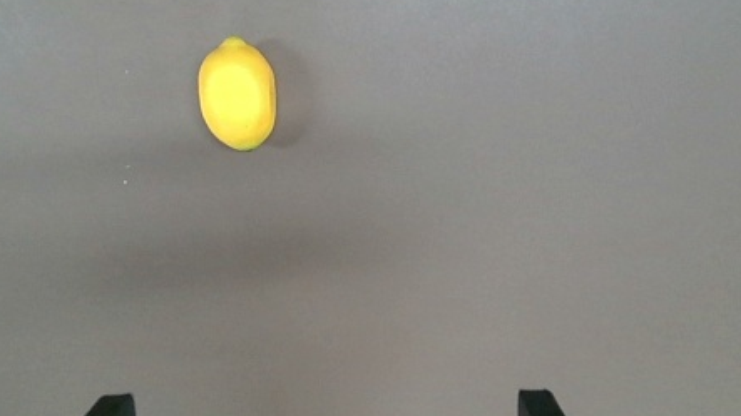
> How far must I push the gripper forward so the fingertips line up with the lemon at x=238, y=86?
Something like 34.9 centimetres.
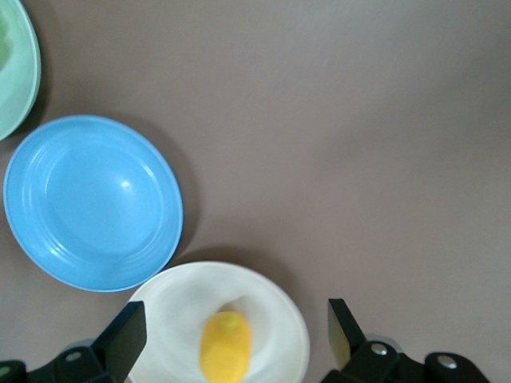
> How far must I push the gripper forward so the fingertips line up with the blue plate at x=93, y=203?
Something like 18.6 centimetres.
